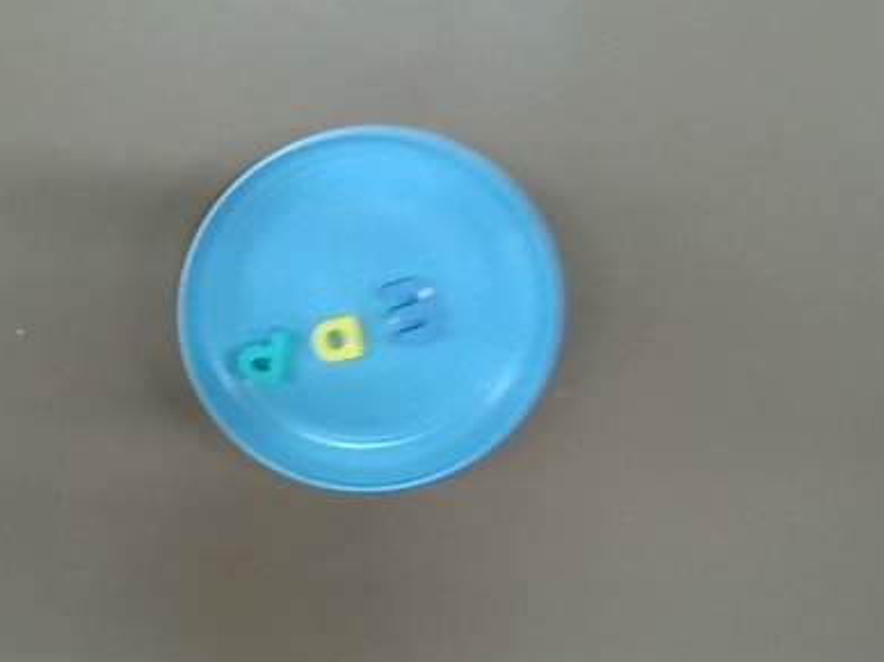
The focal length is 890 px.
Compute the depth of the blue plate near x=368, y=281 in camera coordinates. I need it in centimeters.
47 cm
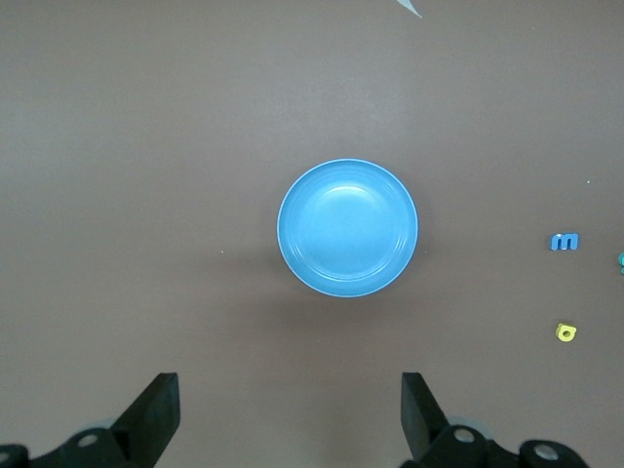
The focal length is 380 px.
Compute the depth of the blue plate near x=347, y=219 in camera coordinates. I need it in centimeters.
55 cm
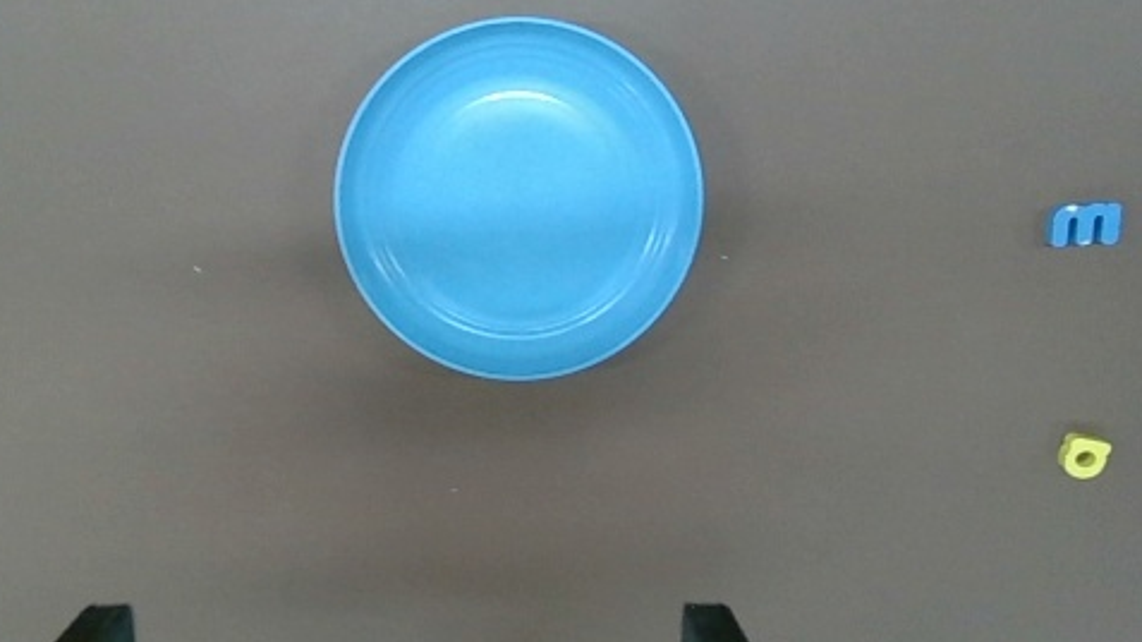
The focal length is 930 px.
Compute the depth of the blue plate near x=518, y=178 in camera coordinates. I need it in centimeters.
51 cm
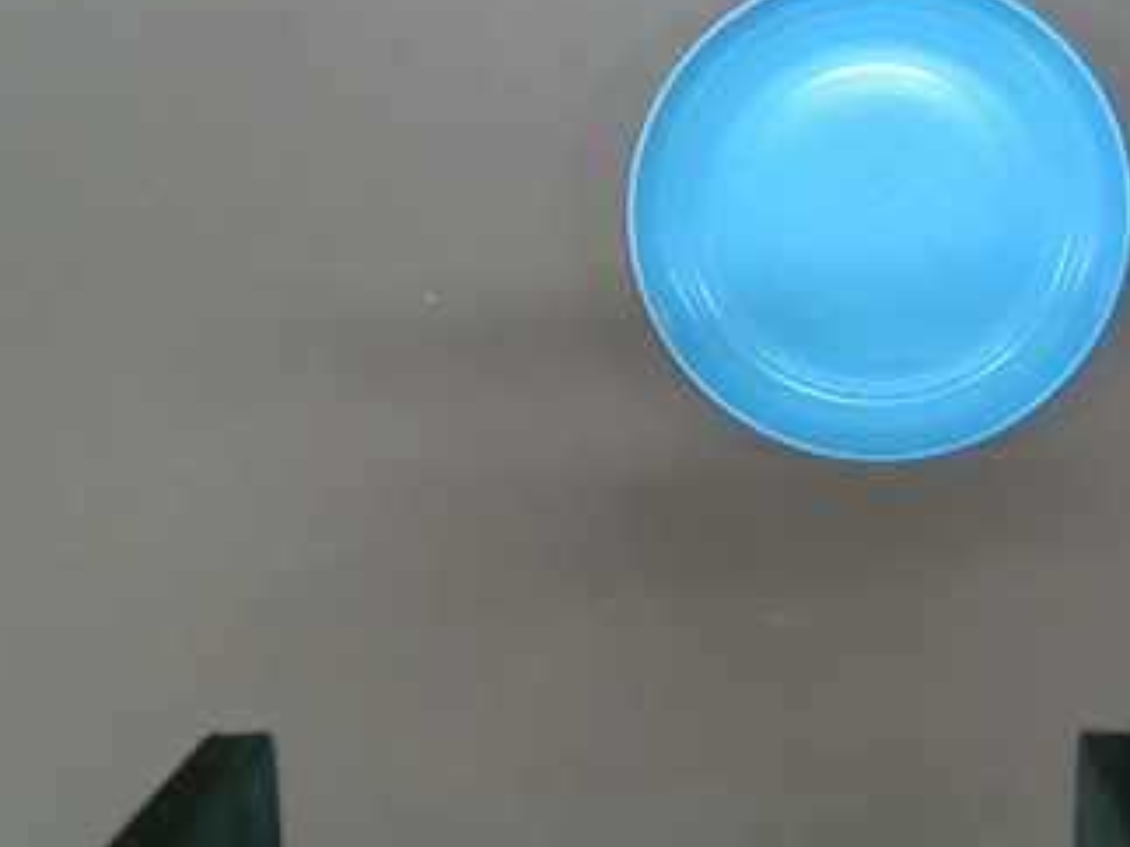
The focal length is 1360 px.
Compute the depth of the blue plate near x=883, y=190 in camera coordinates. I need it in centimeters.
55 cm
